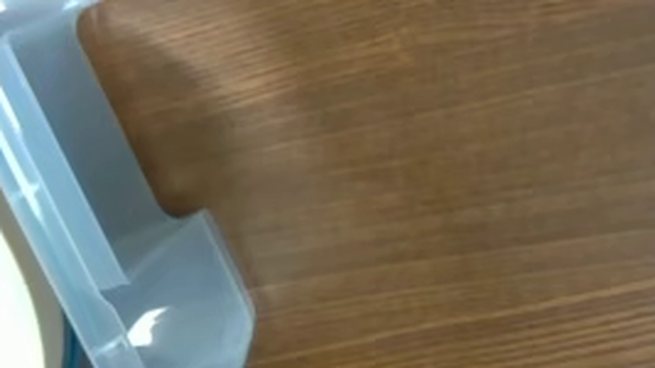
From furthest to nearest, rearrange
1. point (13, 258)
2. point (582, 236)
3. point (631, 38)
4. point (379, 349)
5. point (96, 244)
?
point (379, 349) → point (582, 236) → point (631, 38) → point (13, 258) → point (96, 244)

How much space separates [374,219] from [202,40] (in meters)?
0.108

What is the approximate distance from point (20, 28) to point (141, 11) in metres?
0.074

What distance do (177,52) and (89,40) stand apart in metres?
0.040

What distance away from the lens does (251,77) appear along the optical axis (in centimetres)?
34.4

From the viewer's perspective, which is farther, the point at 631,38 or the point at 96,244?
the point at 631,38

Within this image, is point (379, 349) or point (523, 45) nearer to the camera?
point (523, 45)

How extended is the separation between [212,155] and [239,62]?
4.4cm

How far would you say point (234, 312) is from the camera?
36.9 cm

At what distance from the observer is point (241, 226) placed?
0.366 meters

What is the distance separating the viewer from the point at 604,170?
1.089 ft

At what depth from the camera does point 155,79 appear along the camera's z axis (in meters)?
0.351

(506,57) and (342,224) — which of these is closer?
(506,57)

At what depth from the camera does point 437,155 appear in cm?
34.2

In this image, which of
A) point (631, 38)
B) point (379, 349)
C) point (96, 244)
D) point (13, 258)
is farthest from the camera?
point (379, 349)

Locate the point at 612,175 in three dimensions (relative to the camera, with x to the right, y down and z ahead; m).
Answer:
(0.121, -0.004, 0.332)

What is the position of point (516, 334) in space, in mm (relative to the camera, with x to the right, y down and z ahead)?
(85, 67, 361)

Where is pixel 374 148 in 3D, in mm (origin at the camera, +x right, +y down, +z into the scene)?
(21, -16, 345)

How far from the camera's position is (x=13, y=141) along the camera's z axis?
0.224 metres

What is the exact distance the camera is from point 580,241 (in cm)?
34.3

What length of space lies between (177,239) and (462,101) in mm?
132

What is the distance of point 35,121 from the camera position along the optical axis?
0.791 feet
